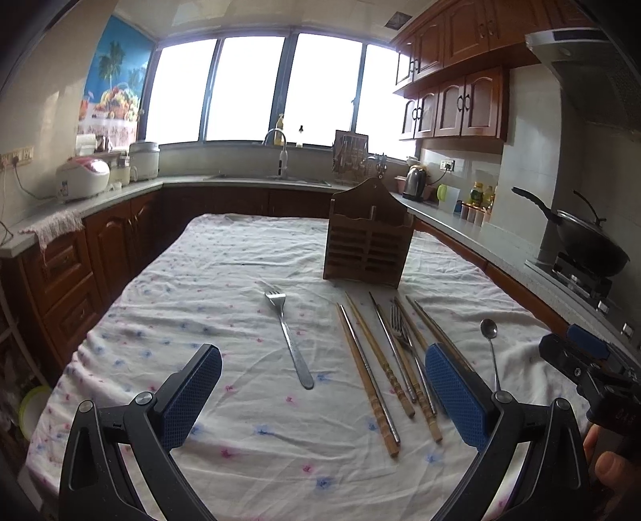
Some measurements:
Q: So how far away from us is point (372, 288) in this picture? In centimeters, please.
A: 43 centimeters
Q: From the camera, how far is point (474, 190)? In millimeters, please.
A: 1226 millimeters
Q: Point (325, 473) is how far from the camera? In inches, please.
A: 6 inches
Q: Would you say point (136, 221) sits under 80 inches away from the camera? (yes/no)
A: Yes
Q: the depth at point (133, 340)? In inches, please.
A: 9 inches
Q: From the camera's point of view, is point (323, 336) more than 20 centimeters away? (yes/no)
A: Yes
